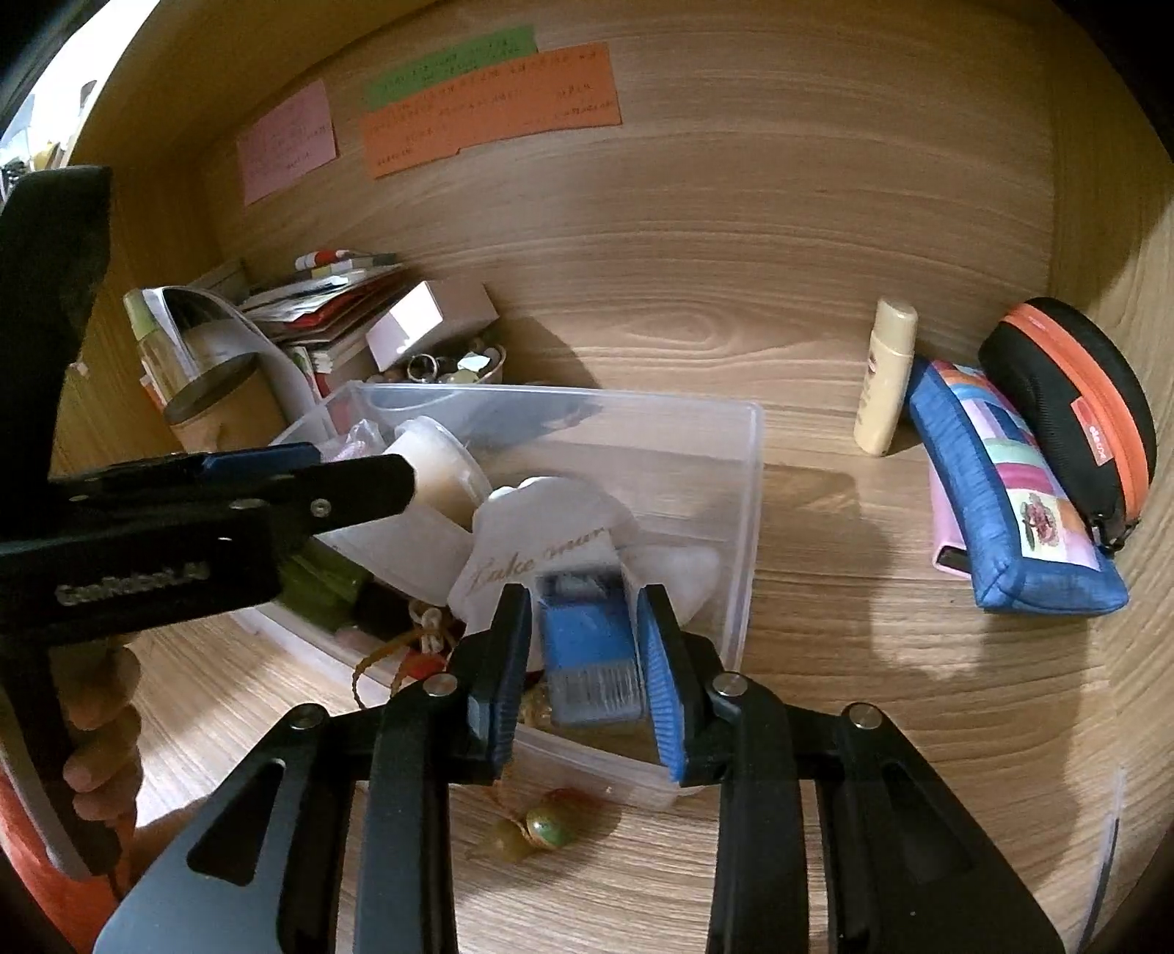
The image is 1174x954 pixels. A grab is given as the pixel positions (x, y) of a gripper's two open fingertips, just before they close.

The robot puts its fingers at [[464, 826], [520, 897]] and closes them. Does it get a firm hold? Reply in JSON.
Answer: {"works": false, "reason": "slips"}

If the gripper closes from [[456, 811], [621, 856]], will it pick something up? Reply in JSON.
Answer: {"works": true}

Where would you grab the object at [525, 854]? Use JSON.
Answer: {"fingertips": [[504, 787], [575, 875]]}

